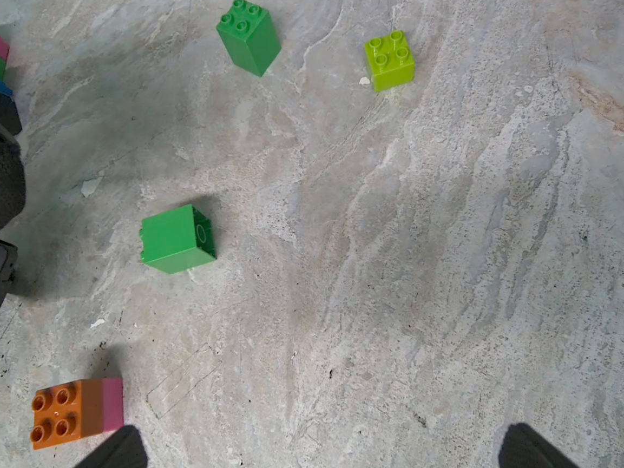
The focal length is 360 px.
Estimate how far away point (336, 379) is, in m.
0.24
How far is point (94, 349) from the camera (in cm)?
27.2
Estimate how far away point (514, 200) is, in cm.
25.5
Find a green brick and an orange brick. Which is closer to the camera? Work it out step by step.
Green brick: pixel (245, 28), depth ≈ 28.7 cm
Orange brick: pixel (68, 407), depth ≈ 22.2 cm
Comparison: 22.2 < 28.7
Closer: orange brick
